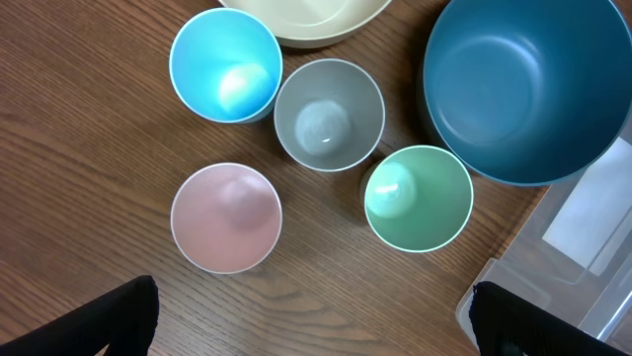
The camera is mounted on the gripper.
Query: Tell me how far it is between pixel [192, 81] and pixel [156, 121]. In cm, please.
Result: 7.8 cm.
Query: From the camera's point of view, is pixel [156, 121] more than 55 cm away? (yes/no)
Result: No.
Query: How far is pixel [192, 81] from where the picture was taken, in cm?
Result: 24.5 cm.
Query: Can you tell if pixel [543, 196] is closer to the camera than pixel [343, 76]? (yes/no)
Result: No.
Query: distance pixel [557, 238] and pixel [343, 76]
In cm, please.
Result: 26.5 cm.
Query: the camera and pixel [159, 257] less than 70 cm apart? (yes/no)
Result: Yes.
